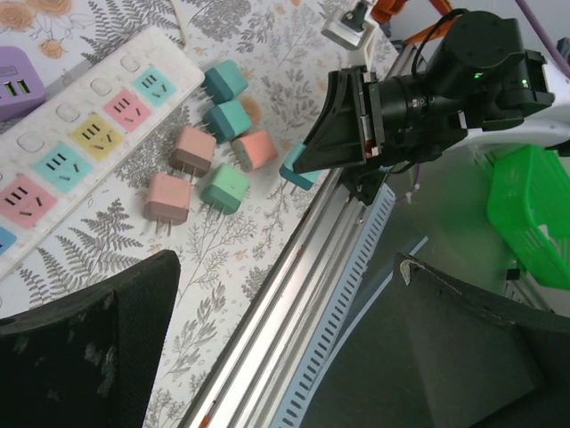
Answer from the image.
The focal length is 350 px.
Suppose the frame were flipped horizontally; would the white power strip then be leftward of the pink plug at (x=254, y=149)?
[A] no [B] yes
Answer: A
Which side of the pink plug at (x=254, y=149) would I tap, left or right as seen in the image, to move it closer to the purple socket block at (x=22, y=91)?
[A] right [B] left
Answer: A
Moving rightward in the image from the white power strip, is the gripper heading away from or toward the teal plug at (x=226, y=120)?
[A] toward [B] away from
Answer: A
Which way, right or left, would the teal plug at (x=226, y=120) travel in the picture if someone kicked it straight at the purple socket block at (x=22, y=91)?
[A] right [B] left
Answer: B
